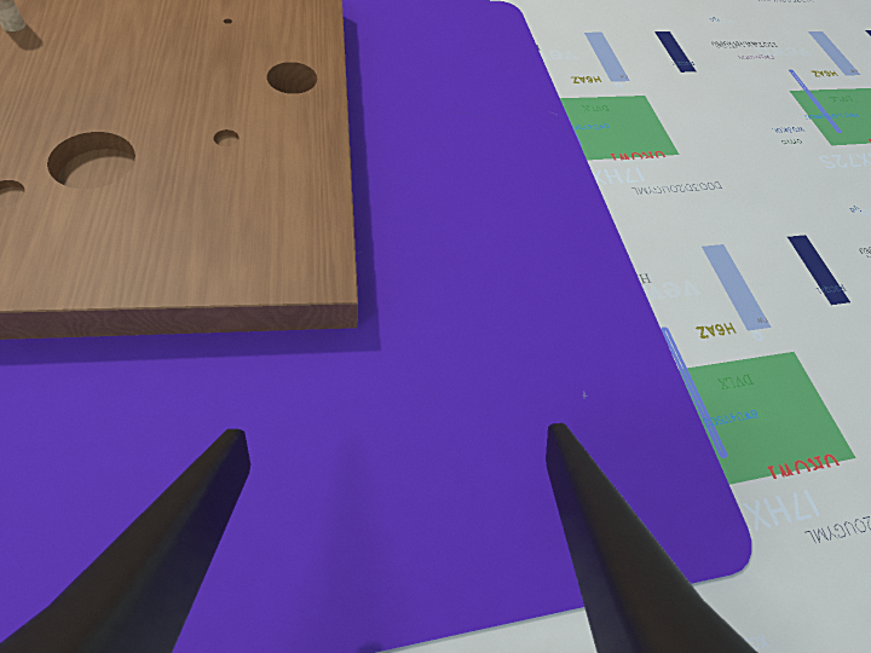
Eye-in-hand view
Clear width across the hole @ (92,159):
32 mm
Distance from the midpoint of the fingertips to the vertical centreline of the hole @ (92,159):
180 mm
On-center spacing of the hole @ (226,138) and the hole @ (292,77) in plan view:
50 mm
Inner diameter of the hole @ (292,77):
23 mm
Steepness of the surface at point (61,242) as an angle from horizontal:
0 degrees
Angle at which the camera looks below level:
59 degrees
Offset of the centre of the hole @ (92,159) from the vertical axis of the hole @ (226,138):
53 mm
